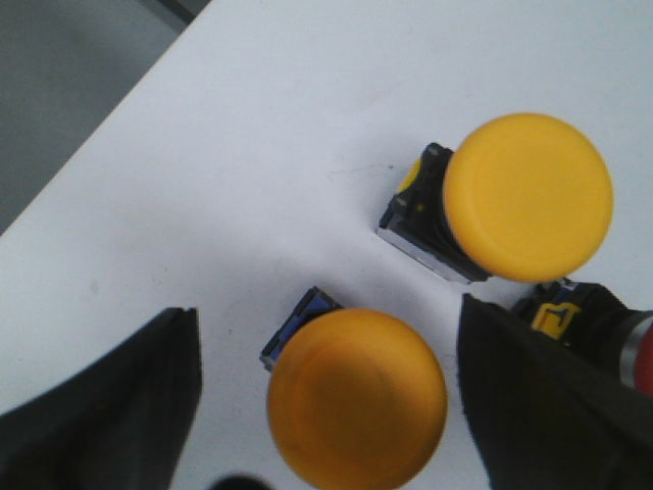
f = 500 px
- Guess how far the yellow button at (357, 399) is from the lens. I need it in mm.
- 106 millimetres from the camera.
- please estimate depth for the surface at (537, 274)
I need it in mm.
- It's roughly 113 millimetres from the lens.
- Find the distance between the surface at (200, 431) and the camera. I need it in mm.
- About 174 millimetres.
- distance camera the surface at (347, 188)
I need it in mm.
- The depth is 188 millimetres.
